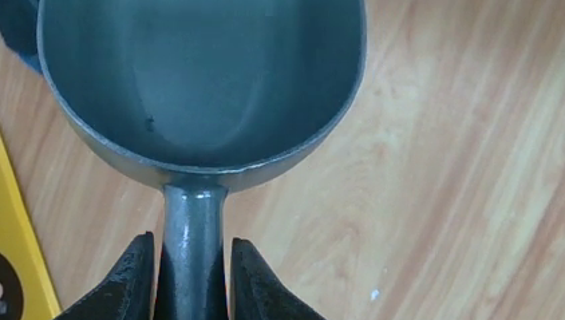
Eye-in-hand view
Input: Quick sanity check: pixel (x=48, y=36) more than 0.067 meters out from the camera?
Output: Yes.
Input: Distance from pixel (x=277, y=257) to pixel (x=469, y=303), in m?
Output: Estimated: 0.116 meters.
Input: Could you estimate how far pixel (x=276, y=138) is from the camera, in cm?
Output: The camera is 15.8 centimeters from pixel (x=276, y=138).
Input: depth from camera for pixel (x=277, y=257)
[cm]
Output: About 34.5 centimeters from the camera.
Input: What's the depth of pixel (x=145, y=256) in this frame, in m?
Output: Its depth is about 0.122 meters.
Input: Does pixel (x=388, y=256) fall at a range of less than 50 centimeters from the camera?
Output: Yes.
